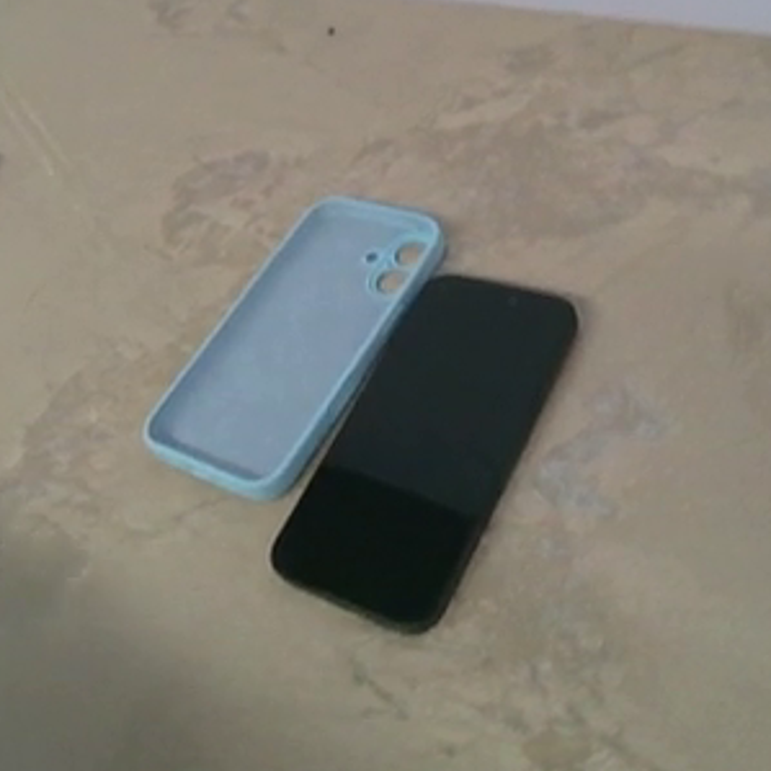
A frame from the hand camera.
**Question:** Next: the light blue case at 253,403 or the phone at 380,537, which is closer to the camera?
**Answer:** The phone.

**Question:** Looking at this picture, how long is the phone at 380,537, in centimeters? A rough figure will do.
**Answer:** 15cm.

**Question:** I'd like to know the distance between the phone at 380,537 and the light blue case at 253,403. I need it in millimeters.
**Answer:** 92mm.

